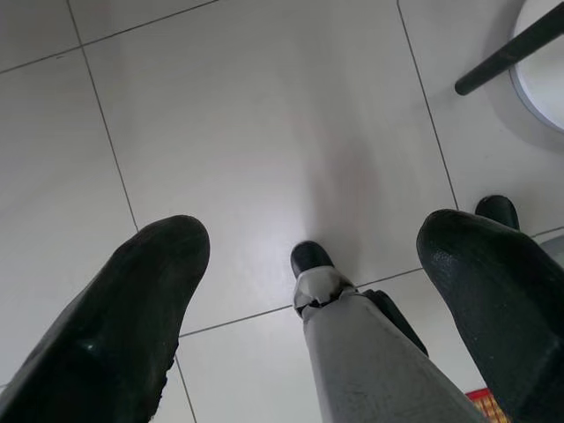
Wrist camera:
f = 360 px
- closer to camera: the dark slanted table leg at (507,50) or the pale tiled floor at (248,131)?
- The dark slanted table leg
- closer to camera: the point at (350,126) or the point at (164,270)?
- The point at (164,270)
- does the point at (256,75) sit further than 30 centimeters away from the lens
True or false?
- True
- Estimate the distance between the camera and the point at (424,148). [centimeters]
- 63.1 centimeters
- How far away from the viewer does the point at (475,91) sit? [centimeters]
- 63.0 centimeters
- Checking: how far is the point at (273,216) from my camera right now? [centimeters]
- 63.9 centimeters
